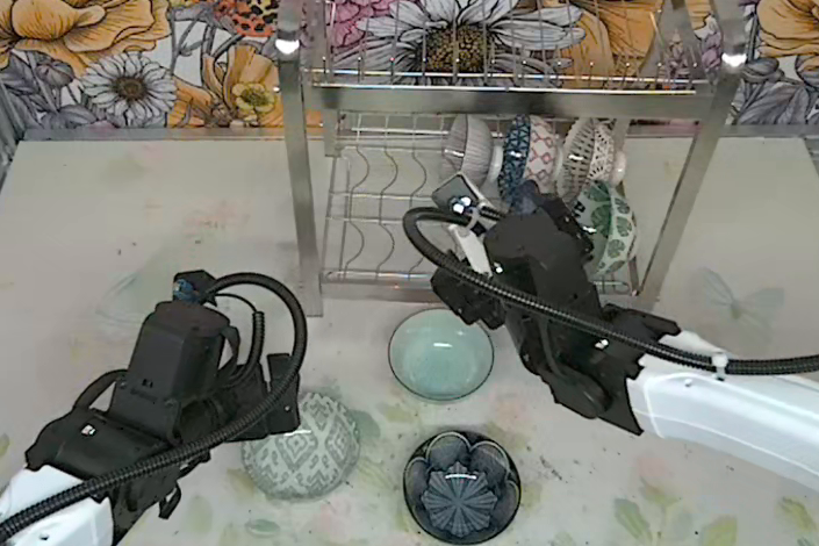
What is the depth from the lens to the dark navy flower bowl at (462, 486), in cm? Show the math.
Edge pixels: (420, 444), (503, 527)
Physical size: about 11.3 cm
Size in the image = sqrt((503 - 420)^2 + (527 - 444)^2) = 117 px
Focal length: about 880 px
Distance from the camera = focal length * physical size / size in the image = 880 * 11.3 / 117 = 85.0 cm
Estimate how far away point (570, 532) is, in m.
0.883
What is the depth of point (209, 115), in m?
1.243
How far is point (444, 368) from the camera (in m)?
0.976
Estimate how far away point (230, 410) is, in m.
0.725
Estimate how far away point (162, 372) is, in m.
0.619
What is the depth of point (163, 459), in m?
0.587
